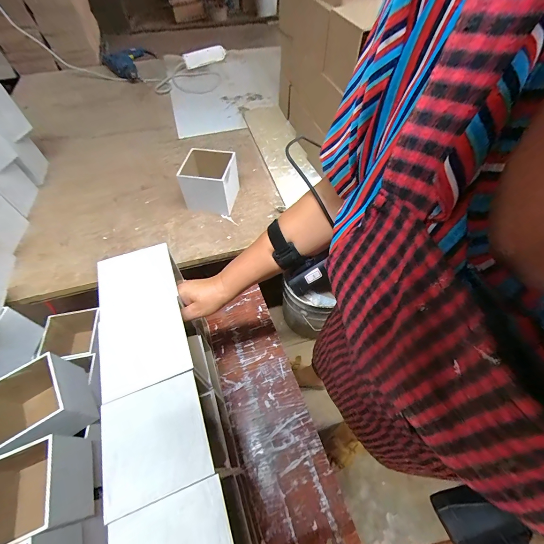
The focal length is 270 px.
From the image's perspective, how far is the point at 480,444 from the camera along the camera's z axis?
0.493 feet

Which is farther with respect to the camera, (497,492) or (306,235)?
(306,235)

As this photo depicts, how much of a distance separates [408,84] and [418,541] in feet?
4.08

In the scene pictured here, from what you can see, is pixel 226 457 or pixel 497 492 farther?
pixel 226 457

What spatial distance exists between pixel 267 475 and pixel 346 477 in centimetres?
56.6

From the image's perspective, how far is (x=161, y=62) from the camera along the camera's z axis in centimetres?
118.5

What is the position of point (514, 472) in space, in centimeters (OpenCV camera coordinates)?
(12.5, 10.3, 14.0)

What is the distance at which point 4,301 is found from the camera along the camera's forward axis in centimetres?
53.2

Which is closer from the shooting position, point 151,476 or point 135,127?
point 151,476

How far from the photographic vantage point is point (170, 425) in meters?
0.30

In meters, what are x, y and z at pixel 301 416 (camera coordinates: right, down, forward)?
(0.066, 0.320, 0.603)

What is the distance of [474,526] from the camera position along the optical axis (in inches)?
8.25

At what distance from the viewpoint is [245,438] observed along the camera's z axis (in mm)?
582

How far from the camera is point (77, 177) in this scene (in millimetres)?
798

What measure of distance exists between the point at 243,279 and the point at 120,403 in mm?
213

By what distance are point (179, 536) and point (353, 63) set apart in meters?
0.85

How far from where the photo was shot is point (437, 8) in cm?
14.4

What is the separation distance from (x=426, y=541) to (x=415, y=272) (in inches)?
45.46

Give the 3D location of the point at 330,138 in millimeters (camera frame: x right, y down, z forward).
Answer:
(64, -145, 296)

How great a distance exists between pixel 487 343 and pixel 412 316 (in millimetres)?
47

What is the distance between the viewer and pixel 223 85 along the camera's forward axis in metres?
1.11

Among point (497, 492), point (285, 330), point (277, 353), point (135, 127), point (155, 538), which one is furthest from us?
point (285, 330)

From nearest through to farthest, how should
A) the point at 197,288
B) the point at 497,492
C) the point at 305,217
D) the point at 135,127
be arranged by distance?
the point at 497,492, the point at 305,217, the point at 197,288, the point at 135,127
